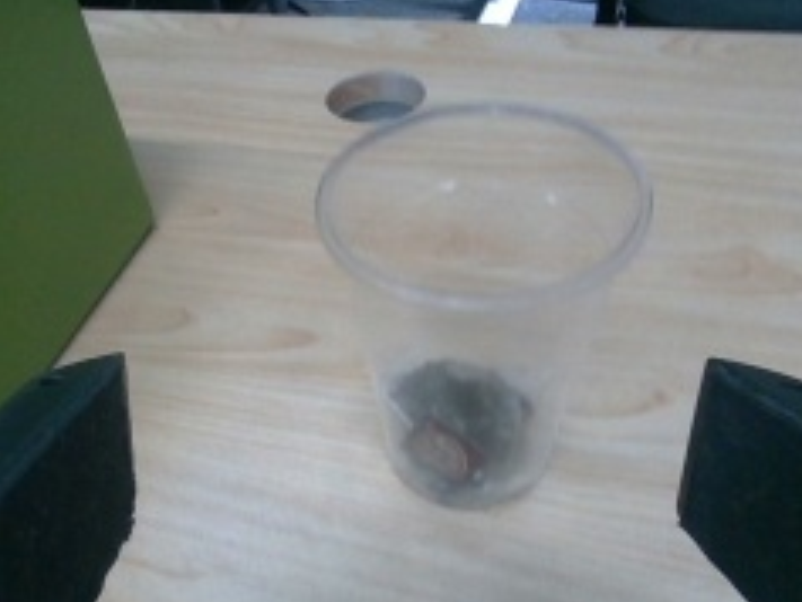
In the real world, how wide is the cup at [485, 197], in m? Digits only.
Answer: 0.058
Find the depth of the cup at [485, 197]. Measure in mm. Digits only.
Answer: 189
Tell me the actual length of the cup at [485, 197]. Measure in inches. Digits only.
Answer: 3.5
